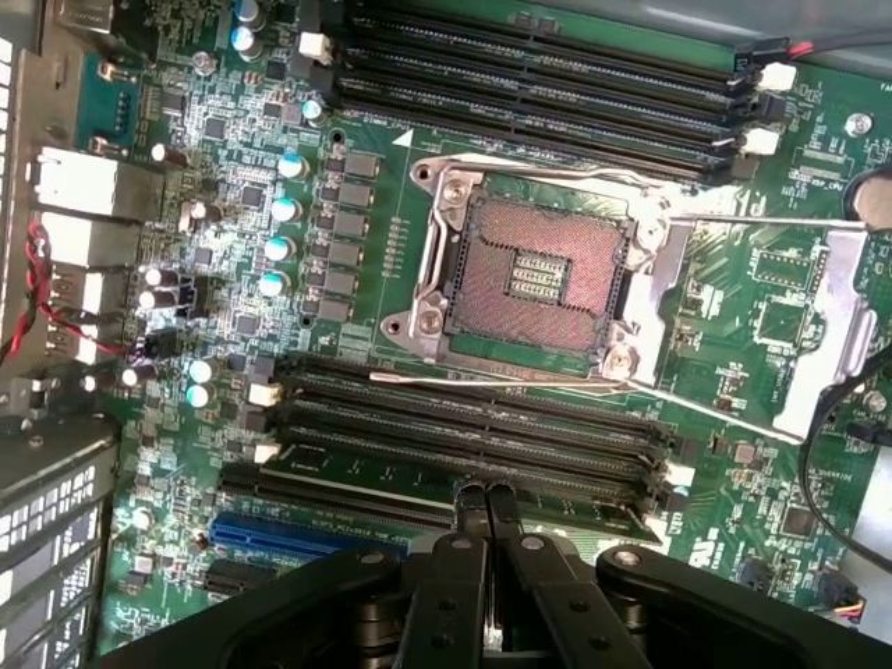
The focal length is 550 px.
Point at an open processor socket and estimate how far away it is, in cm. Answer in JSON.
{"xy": [538, 272], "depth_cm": 19.7}
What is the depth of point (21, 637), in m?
0.177
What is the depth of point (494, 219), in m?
0.193
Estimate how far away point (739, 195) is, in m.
0.193
